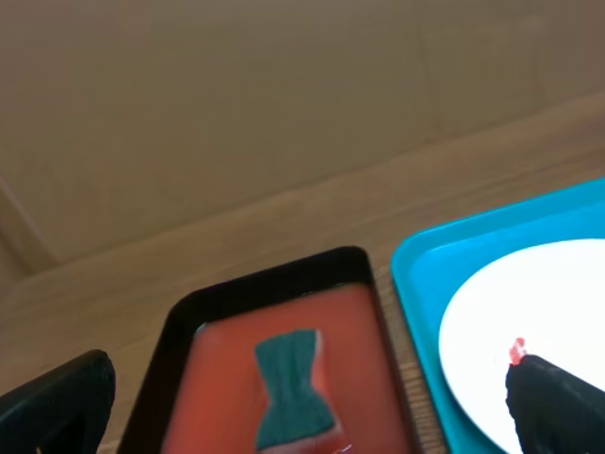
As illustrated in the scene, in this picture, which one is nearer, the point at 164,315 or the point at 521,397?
the point at 521,397

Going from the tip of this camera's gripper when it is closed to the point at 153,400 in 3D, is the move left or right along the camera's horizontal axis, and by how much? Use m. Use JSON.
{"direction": "left", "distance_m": 0.112}

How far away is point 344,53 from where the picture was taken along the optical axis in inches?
21.55

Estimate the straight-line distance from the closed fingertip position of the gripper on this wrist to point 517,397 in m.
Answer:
0.048

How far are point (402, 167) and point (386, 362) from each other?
33.9 centimetres

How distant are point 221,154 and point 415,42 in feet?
1.030

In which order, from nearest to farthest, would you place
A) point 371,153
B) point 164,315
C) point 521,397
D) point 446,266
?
1. point 521,397
2. point 446,266
3. point 164,315
4. point 371,153

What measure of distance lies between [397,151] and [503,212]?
0.258 m

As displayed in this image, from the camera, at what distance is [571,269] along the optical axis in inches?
11.31

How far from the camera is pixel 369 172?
591mm

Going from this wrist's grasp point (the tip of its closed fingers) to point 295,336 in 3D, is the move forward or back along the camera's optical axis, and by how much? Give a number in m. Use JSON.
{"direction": "forward", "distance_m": 0.213}

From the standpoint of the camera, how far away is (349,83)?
1.855 ft

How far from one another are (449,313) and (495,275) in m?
0.052

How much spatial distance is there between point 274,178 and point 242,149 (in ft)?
0.211

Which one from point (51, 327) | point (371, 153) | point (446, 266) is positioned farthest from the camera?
point (371, 153)

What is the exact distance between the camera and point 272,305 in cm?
38.3

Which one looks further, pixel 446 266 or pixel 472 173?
pixel 472 173

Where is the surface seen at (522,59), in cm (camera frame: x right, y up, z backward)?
(30.1, 22.8, -54.7)

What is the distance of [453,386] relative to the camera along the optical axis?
9.31 inches

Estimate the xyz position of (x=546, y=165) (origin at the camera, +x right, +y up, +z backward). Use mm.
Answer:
(270, 68, -442)

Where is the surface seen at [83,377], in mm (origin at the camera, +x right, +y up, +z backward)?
(-45, -31, -84)

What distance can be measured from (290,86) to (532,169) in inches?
12.82

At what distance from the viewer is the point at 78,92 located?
0.578 metres

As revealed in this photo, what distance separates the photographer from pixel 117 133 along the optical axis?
0.604 m

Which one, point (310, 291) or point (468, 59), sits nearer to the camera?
point (310, 291)

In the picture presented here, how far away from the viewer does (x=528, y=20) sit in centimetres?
52.5

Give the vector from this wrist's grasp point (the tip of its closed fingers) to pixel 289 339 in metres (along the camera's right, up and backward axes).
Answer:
(-0.011, -0.050, -0.211)
